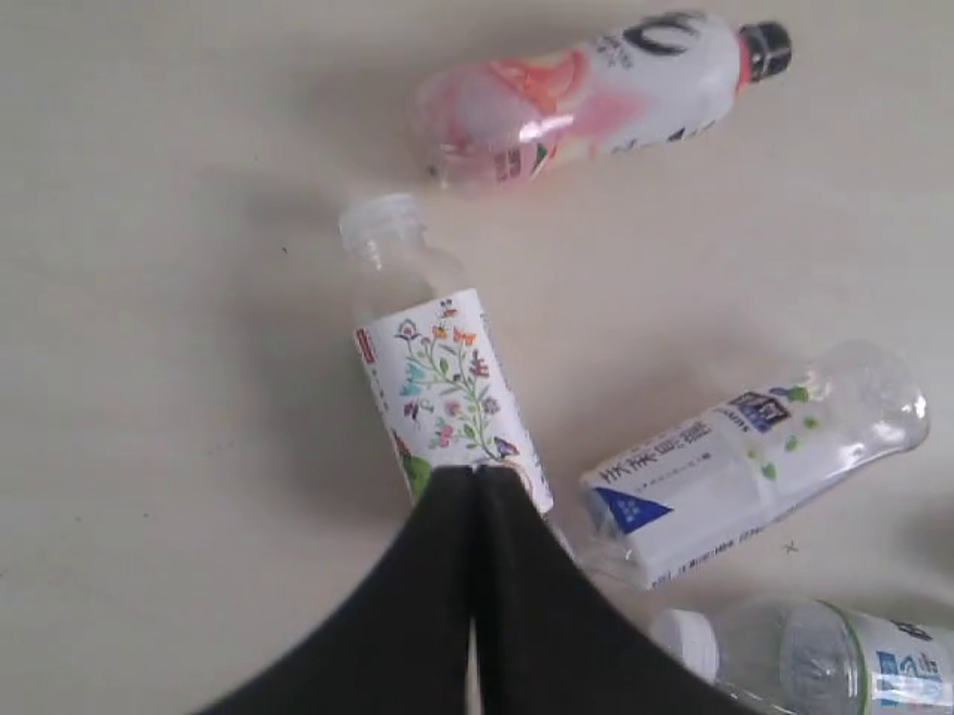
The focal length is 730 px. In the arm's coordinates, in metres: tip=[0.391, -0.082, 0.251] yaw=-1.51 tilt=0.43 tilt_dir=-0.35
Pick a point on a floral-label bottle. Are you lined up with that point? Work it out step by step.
Floral-label bottle: pixel (438, 373)
Where the gripper would land: (391, 410)
Offset right in the picture ≈ 0.020 m
Offset up in the picture ≈ 0.017 m
Picture right, in the arm's axes = (cos(yaw), sin(yaw)) = (cos(-1.51), sin(-1.51)) = (0.061, -0.998)
Picture up, in the arm's axes = (-sin(yaw), cos(yaw)) = (0.998, 0.061)
Move = offset right × picture right + offset up × picture up = 0.020 × (0.061, -0.998) + 0.017 × (0.998, 0.061) = (0.018, -0.019) m
New position = tip + move = (0.391, -0.082) + (0.018, -0.019) = (0.409, -0.101) m
Length of the move = √(0.018² + (-0.019)²) = 0.026 m
Lined up (within 0.02 m)? 0.026 ≥ 0.02, so no
